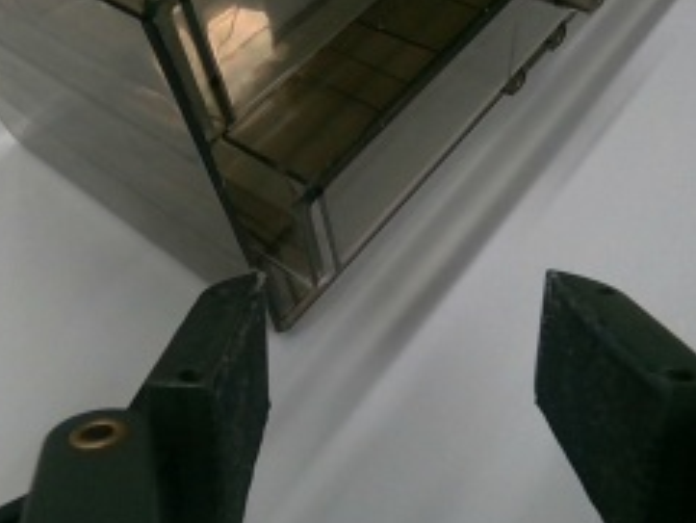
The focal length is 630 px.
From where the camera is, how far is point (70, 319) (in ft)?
0.610

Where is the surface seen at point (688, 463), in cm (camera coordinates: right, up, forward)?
(3.9, -2.3, 7.1)

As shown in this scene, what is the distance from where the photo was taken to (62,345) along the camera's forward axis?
0.595 feet

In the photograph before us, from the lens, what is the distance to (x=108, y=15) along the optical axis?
99 mm

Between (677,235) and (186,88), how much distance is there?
14.8 cm

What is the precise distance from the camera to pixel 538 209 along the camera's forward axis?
194 millimetres

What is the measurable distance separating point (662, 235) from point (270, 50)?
130 millimetres

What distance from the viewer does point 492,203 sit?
0.643 feet

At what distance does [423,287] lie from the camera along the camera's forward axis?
7.16 inches

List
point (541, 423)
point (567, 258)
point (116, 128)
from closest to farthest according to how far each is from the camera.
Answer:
point (116, 128) → point (541, 423) → point (567, 258)

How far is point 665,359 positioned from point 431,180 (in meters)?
0.135

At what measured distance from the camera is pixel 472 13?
16.5 centimetres

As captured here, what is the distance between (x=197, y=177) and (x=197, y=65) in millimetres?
27

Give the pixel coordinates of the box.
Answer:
(304, 114)

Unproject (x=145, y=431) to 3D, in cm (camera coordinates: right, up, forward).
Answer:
(-2.2, -1.8, 6.6)

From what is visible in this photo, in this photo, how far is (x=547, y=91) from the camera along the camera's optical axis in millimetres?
220

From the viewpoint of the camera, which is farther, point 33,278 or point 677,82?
point 677,82

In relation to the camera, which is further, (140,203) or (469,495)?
(140,203)
